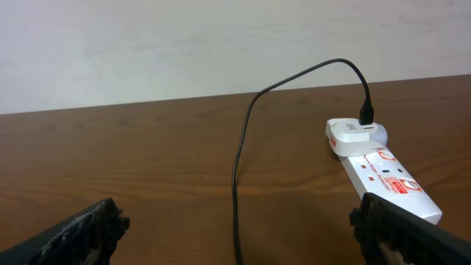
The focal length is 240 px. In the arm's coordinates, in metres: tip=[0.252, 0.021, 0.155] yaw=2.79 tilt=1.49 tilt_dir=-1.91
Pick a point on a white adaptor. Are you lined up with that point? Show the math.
White adaptor: at (380, 177)
Spot straight below the gripper: below the image
Offset right in the image ≈ 0.160 m
Offset up in the image ≈ 0.159 m
Image right, in the arm's axes = (cos(yaw), sin(yaw)) = (cos(2.79), sin(2.79)) = (-0.939, 0.344)
Image up, in the arm's axes = (-sin(yaw), cos(yaw)) = (-0.344, -0.939)
Move = offset right · image right + offset up · image up = 0.160 · (-0.939, 0.344) + 0.159 · (-0.344, -0.939) = (-0.205, -0.094) m
Goal = tip + move = (0.252, 0.021) + (-0.205, -0.094) = (0.047, -0.073) m
Length of the move = √((-0.205)² + (-0.094)²) = 0.226 m
Lined up (within 0.02 m)? 0.226 ≥ 0.02, so no
